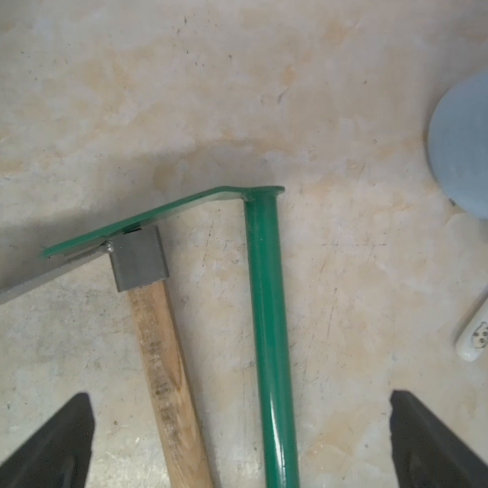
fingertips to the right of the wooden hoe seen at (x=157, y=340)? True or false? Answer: True.
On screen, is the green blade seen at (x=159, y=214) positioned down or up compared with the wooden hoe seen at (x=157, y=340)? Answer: up
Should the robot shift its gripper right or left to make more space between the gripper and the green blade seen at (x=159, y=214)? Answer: right
